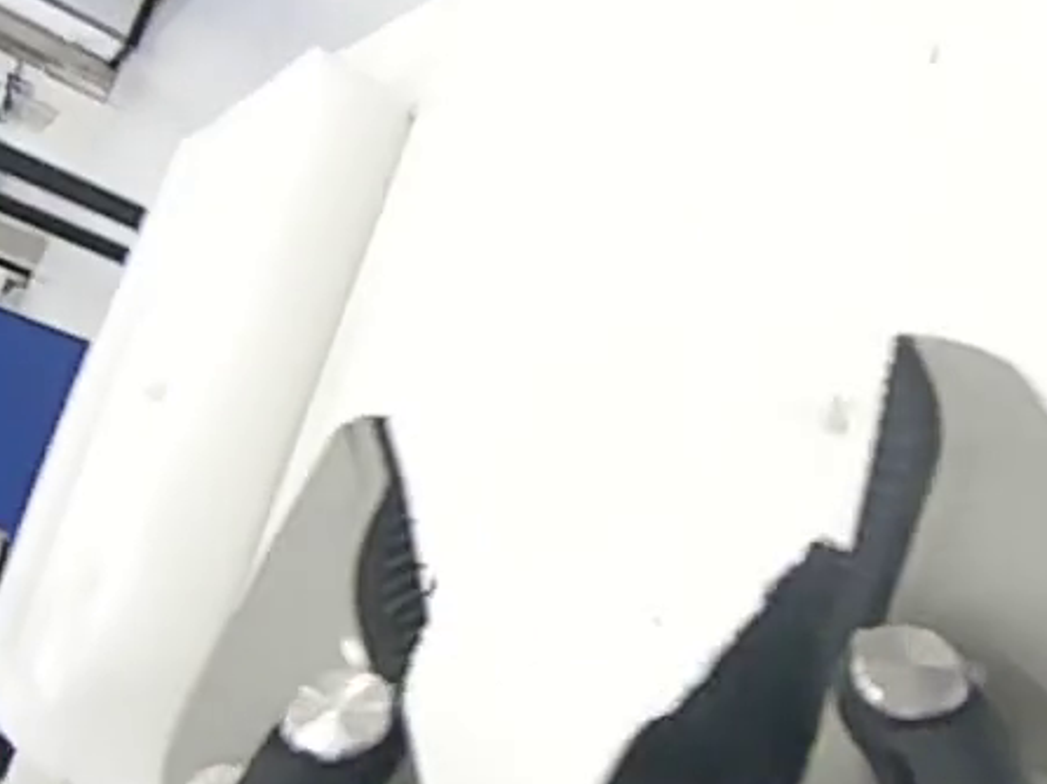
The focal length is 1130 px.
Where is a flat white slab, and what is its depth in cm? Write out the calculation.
Location: (240, 369)
Opposite edges: (48, 774), (331, 55)
Size in pixels = sqrt((331 - 48)**2 + (774 - 55)**2) = 773 px
True size ~ 29.3 cm
Distance = focal length * true size / size in pixels = 1130 * 29.3 / 773 = 42.8 cm
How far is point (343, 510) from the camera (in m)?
0.106
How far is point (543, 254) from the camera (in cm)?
34.6
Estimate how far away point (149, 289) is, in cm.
55.0
